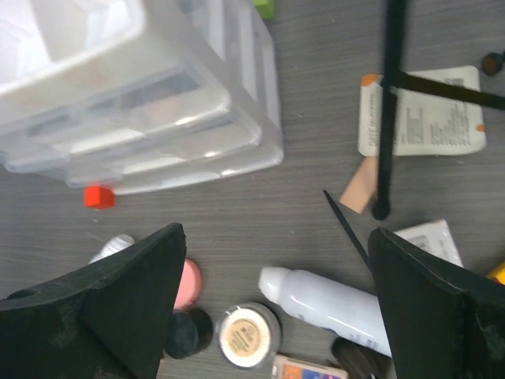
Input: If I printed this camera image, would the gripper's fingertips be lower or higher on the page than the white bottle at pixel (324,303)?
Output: The gripper's fingertips are higher in the camera image.
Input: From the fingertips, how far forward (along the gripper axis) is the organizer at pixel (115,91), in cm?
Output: Around 10.5 cm forward.
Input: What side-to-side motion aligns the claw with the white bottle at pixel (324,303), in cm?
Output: Approximately 4.0 cm to the right.
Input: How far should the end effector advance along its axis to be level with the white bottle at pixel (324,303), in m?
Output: 0.035 m along the approach axis.
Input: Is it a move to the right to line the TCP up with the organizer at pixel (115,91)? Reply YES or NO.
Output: NO
